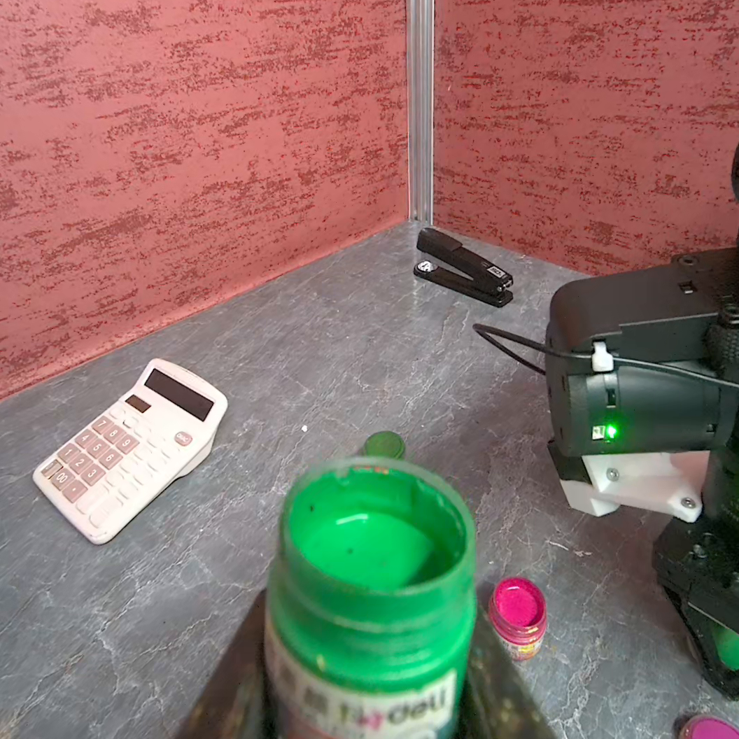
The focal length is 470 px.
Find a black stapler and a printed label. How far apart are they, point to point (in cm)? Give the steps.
Black stapler: at (486, 283), depth ≈ 60.4 cm
Printed label: at (341, 726), depth ≈ 6.2 cm
Offset across the image ≈ 19.8 cm
Depth offset = 60.4 - 6.2 = 54.2 cm
Total distance = sqrt(offset across the image^2 + depth offset^2) = sqrt(19.8^2 + 54.2^2) = 57.7 cm
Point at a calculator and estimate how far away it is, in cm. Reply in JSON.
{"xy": [145, 444], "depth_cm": 41.4}
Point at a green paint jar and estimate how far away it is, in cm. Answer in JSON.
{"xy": [374, 604], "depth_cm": 5.8}
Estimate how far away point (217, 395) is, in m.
0.427
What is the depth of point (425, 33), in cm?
75.6
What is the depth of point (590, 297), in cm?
18.9
